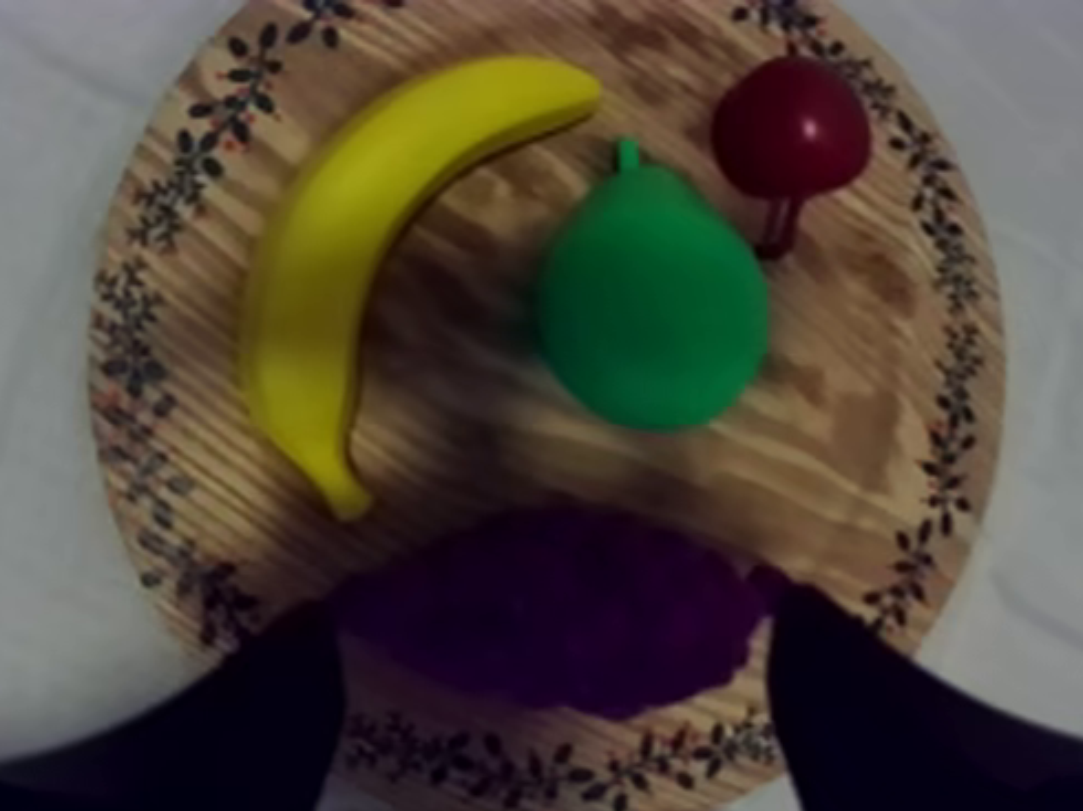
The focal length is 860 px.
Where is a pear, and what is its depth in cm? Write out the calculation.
Pixel: (650, 310)
Edges: (555, 233), (749, 378)
Size in the image = √((749 − 555)² + (378 − 233)²) = 242 px
Actual size ≈ 6.4 cm
Distance from the camera = focal length × actual size / size in the image = 860 × 6.4 / 242 = 22.7 cm
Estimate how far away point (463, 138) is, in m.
0.221
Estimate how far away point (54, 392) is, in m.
0.219
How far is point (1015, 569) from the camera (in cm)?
31.0
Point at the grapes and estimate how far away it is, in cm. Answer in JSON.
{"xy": [555, 611], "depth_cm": 20.9}
